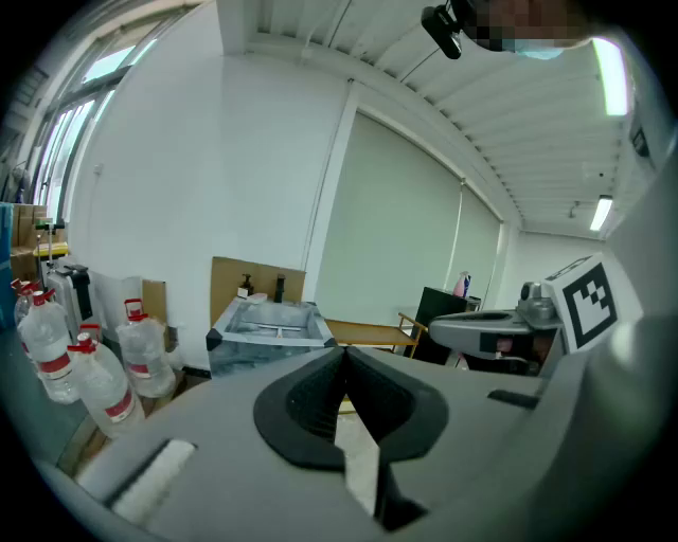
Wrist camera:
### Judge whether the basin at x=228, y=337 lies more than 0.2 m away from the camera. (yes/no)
Yes.

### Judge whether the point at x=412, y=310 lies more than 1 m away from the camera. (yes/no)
Yes.

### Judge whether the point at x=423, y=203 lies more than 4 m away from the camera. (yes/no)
No.

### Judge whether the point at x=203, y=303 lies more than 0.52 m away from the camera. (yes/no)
Yes.

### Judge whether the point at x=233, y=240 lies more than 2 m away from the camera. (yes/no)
No.

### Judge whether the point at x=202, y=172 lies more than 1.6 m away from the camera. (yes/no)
No.

